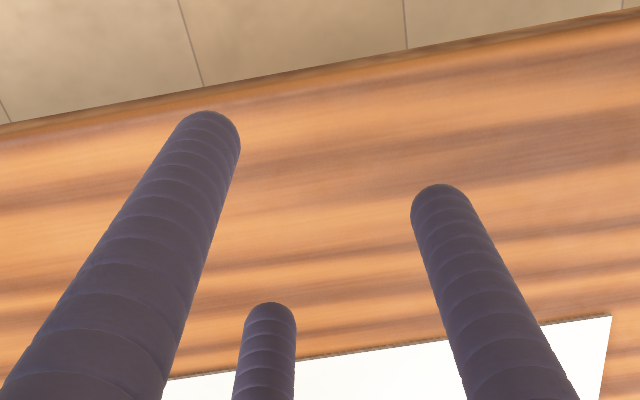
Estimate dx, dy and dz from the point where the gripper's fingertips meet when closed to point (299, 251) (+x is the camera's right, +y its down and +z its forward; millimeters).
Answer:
(-12, 33, 221)

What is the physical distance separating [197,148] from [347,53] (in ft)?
3.181

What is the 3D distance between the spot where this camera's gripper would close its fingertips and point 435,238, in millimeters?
43

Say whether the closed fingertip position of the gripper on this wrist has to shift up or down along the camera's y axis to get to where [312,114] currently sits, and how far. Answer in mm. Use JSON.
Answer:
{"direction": "up", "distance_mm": 62}

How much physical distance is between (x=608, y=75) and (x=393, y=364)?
28.0cm

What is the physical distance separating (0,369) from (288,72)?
362mm

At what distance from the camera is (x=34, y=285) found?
37.1cm

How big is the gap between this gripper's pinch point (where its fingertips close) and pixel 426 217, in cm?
3.7

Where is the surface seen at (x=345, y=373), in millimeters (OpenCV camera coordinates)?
(23, 155, 421)

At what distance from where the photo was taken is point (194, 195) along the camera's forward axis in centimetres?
8.4

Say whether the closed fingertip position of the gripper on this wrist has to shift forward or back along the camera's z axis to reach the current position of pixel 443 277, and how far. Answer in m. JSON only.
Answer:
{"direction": "back", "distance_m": 0.040}

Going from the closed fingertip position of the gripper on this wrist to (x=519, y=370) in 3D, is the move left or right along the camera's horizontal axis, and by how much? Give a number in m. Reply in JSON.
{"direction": "right", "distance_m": 0.035}

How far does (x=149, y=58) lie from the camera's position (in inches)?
39.69

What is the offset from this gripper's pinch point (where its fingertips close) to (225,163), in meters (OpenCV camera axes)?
(-0.017, -0.014, -0.039)

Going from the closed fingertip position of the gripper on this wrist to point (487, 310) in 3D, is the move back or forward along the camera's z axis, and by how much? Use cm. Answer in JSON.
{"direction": "back", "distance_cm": 5.4}

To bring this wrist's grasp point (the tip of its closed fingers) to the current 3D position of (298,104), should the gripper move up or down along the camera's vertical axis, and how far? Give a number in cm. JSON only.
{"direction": "up", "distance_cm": 6.8}

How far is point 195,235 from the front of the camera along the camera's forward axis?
0.078 metres

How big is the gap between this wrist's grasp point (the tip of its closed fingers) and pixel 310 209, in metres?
0.203

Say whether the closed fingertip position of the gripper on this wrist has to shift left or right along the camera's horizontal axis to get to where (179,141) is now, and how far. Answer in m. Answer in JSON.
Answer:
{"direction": "left", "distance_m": 0.026}

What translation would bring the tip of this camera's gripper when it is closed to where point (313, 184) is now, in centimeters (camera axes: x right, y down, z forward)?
(-0.1, -1.7, 19.3)
